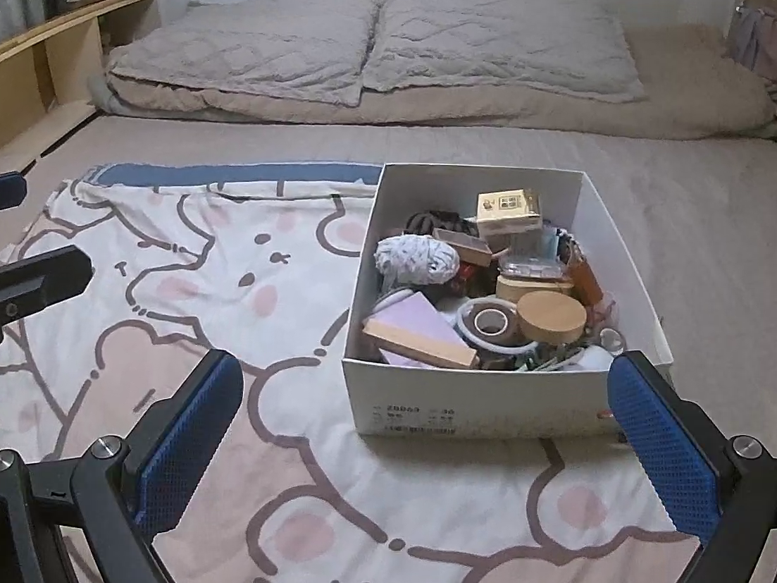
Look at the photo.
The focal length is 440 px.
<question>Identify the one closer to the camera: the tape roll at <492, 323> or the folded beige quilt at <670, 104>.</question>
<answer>the tape roll</answer>
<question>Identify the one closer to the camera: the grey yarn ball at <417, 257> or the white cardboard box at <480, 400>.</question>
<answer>the white cardboard box</answer>
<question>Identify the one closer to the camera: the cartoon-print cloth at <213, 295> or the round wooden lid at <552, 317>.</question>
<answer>the round wooden lid</answer>
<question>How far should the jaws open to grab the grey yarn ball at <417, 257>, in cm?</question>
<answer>4.6 cm</answer>
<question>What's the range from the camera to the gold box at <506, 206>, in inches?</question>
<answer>19.1 in</answer>
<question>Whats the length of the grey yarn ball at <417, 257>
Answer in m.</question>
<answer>0.080 m</answer>
